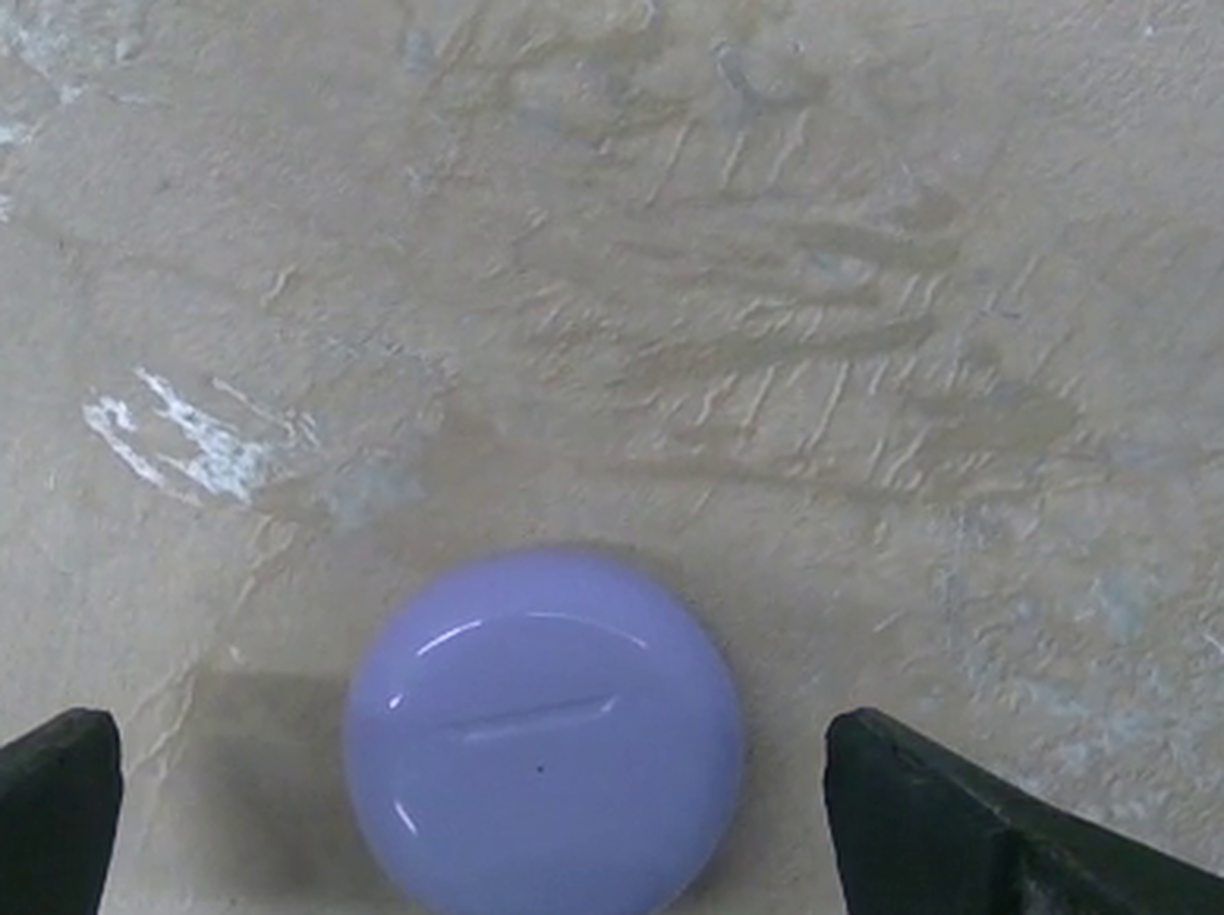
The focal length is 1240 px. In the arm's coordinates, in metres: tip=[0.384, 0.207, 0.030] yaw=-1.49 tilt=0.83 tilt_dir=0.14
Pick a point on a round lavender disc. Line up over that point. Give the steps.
Round lavender disc: pixel (545, 746)
Spot straight below the gripper: (470, 738)
Gap right in the picture ≈ 0.009 m
Gap up in the picture ≈ -0.001 m
Picture right, in the arm's axes = (cos(yaw), sin(yaw)) = (cos(-1.49), sin(-1.49)) = (0.081, -0.997)
Picture up, in the arm's axes = (-sin(yaw), cos(yaw)) = (0.997, 0.081)
Move = gap right × picture right + gap up × picture up = 0.009 × (0.081, -0.997) + (-0.001) × (0.997, 0.081) = (0.000, -0.009) m
Goal = tip + move = (0.384, 0.207) + (0.000, -0.009) = (0.384, 0.198) m
Distance to move = √(0.000² + (-0.009)²) = 0.009 m
Lined up to begin with (within 0.02 m)? 0.009 < 0.02, so yes
